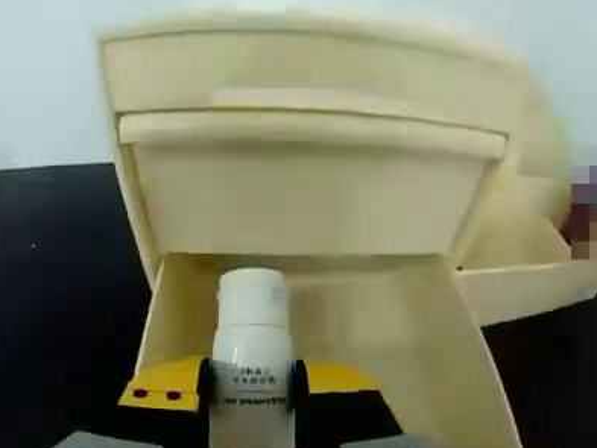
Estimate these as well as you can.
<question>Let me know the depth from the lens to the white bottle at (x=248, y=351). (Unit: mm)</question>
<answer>99 millimeters</answer>
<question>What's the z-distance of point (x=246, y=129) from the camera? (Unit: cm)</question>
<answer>8.7 centimeters</answer>
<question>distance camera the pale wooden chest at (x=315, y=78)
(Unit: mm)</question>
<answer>80 millimeters</answer>
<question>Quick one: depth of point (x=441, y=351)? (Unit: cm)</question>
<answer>12.9 centimeters</answer>
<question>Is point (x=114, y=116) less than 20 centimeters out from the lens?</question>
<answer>yes</answer>
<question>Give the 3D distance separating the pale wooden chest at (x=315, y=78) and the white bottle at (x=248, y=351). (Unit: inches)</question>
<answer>3.4 inches</answer>
